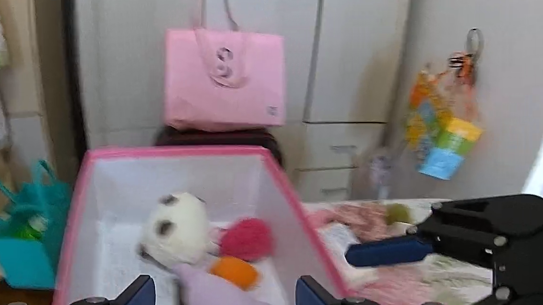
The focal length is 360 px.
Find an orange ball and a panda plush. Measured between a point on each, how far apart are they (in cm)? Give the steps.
Orange ball: at (227, 267), depth ≈ 35.0 cm
Panda plush: at (176, 233), depth ≈ 35.6 cm
Gap in the image plane ≈ 6.1 cm
Depth gap = 35.6 − 35.0 = 0.6 cm
Total distance = √(gap in the image plane² + depth gap²) = √(6.1² + 0.6²) = 6.1 cm
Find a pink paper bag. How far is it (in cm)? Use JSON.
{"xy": [224, 79], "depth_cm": 90.5}
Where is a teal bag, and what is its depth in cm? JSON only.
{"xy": [32, 230], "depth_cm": 94.7}
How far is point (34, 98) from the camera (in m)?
1.033
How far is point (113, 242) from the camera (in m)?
0.418
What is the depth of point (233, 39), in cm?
89.1
